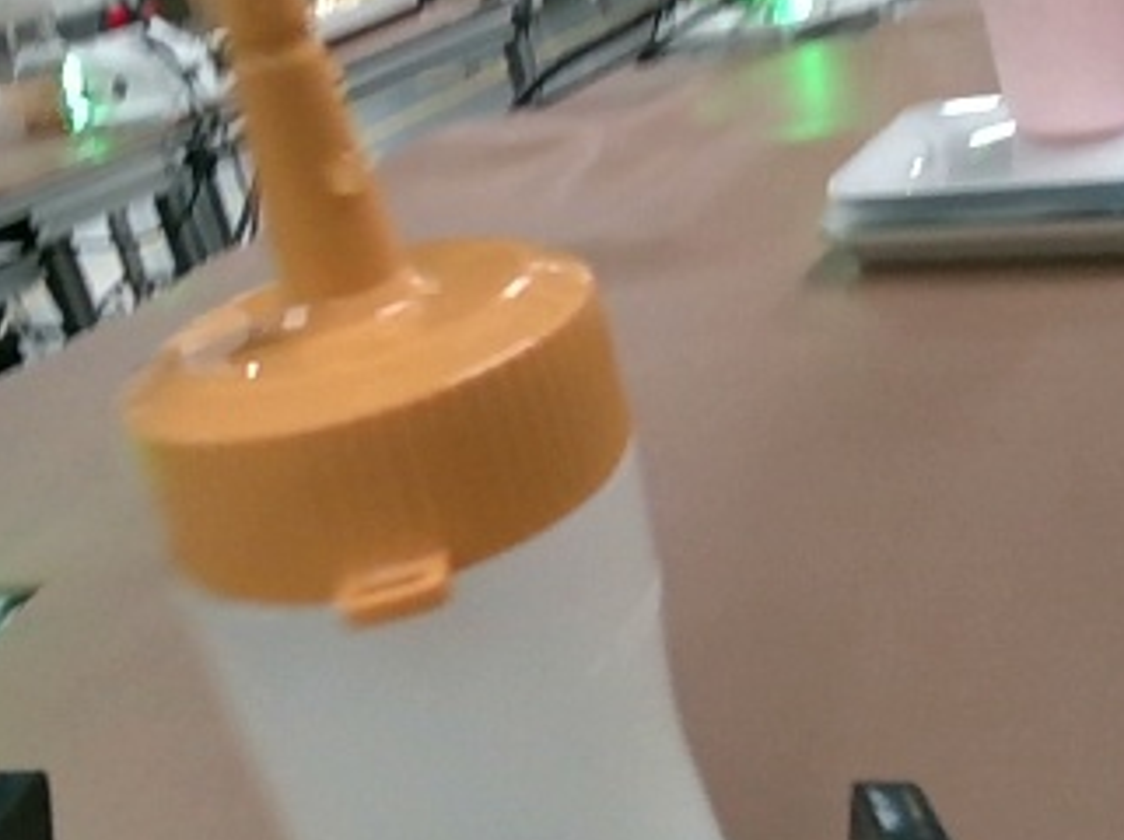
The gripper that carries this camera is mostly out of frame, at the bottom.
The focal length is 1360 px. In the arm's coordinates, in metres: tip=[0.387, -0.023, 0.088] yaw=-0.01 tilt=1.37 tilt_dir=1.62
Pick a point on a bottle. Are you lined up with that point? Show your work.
Bottle: at (474, 694)
Where the gripper would land if lowered straight down: (461, 806)
Error right in the picture ≈ 0.010 m
Error up in the picture ≈ -0.021 m (measured parallel to the ground, though from here the point appears above the landing spot)
Picture right, in the arm's axes = (cos(yaw), sin(yaw)) = (cos(-0.01), sin(-0.01)) = (1.000, -0.010)
Picture up, in the arm's axes = (-sin(yaw), cos(yaw)) = (0.010, 1.000)
Move = error right × picture right + error up × picture up = 0.010 × (1.000, -0.010) + (-0.021) × (0.010, 1.000) = (0.010, -0.021) m
Target = tip + move = (0.387, -0.023) + (0.010, -0.021) = (0.397, -0.044) m
Distance to move = √(0.010² + (-0.021)²) = 0.023 m
Lined up (within 0.02 m)? 0.023 ≥ 0.02, so no
